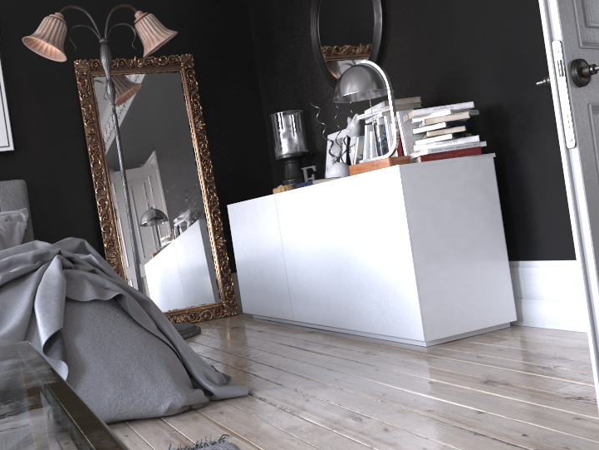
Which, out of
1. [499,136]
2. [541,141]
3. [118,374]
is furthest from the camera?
[499,136]

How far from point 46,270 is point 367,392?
1.41 meters

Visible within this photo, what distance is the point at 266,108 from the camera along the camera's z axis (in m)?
6.35

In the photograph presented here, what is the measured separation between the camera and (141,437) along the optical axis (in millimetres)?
2656

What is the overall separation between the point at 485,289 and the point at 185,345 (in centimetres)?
149

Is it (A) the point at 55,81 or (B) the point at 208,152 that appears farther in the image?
(B) the point at 208,152

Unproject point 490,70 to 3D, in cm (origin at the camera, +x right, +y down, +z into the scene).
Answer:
(97, -78, 381)

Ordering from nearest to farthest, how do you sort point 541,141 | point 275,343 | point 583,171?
point 583,171 → point 541,141 → point 275,343

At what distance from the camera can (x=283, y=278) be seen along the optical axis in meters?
4.88

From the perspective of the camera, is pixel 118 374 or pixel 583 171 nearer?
pixel 583 171

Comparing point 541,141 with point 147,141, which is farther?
point 147,141

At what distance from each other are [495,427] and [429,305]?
4.27 feet

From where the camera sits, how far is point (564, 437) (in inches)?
81.7

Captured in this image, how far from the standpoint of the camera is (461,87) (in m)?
4.03

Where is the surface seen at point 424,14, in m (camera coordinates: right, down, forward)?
(0.71, -1.19, 4.23)

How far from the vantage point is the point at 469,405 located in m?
2.51

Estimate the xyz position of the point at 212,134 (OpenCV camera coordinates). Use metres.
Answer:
(-0.74, -0.77, 6.20)

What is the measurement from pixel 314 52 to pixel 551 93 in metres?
2.21

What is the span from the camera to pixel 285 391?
307 centimetres

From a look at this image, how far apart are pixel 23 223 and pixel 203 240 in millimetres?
1454

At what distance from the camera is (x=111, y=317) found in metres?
3.03

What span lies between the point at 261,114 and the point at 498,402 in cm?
431

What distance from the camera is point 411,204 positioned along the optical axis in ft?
11.5
